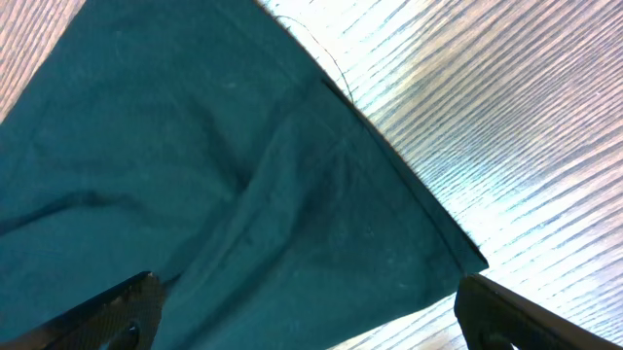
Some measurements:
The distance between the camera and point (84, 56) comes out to 8.6 in.
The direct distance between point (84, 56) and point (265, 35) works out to 5.2 in.
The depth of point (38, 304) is 11.8 in.
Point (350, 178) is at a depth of 8.3 in.
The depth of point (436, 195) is 8.2 in.
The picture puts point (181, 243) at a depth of 9.7 in.
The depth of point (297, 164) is 8.4 in.
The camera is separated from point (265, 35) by 7.6 in.
